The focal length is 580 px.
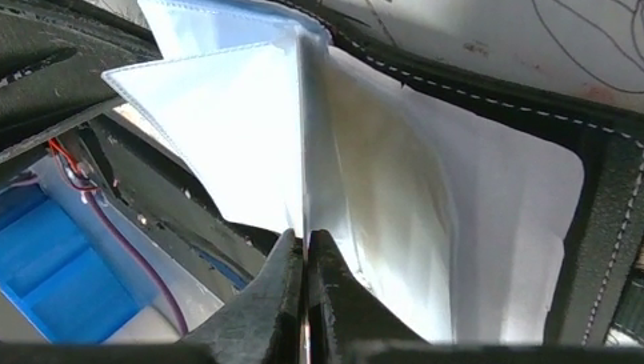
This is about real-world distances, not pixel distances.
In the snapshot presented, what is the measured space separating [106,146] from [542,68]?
0.321 meters

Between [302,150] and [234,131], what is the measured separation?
37 mm

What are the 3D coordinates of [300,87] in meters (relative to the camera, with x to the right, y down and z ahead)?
(-0.005, -0.023, 0.137)

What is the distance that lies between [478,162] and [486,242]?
2.5 centimetres

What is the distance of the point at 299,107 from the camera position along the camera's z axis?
13.9 centimetres

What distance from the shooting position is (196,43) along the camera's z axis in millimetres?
163

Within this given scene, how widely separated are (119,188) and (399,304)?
282 mm

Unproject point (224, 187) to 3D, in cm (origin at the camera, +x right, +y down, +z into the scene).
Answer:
(-3.4, 0.2, 20.2)

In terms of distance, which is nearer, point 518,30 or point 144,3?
point 518,30

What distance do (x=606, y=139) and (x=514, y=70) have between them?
0.067ft

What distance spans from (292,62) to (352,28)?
0.66 inches

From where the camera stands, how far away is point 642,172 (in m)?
0.100

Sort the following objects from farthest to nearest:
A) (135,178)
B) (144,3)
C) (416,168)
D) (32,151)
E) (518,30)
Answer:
1. (32,151)
2. (135,178)
3. (144,3)
4. (416,168)
5. (518,30)

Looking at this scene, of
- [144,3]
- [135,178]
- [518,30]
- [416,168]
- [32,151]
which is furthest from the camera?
[32,151]

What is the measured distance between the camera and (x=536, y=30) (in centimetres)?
9.9

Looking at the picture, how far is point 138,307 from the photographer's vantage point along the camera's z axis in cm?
78.4

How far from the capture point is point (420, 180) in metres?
0.147

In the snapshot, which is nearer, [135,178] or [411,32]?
[411,32]

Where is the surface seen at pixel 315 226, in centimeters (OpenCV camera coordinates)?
(-0.2, 1.2, 15.6)

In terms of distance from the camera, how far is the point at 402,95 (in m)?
0.132

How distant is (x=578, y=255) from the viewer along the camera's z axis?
0.123m

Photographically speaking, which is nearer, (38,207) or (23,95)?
(23,95)

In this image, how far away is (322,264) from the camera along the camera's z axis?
115mm
